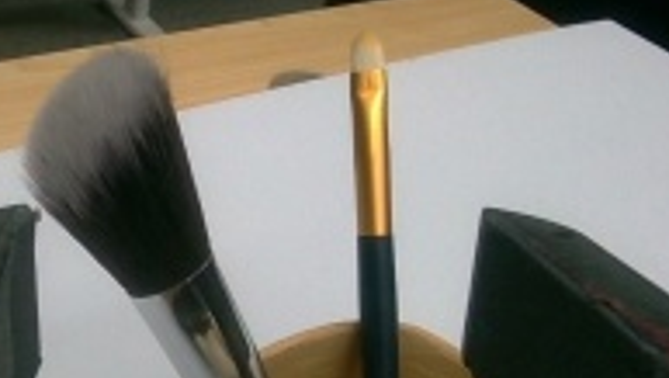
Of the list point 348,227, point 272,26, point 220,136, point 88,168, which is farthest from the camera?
point 272,26

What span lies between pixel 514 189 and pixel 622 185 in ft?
0.204

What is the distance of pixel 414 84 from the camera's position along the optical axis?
431 mm

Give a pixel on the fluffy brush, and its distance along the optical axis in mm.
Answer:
(140, 209), 108 mm

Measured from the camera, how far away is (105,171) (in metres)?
0.103

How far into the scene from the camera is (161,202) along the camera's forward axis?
0.109 metres

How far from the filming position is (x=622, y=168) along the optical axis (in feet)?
1.376

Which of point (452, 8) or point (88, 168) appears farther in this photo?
point (452, 8)

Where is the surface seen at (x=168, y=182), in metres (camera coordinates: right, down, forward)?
(-0.025, -0.001, 0.109)

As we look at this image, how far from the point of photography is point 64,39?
67.26 inches

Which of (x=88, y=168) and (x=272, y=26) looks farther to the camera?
(x=272, y=26)

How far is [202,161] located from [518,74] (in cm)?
22.7

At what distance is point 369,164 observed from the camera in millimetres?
154

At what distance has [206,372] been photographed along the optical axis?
0.415 feet

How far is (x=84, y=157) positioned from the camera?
0.334 ft

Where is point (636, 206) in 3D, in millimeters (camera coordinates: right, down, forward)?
(140, 9, 393)

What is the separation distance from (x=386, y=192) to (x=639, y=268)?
0.233m

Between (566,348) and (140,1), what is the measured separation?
71.71 inches
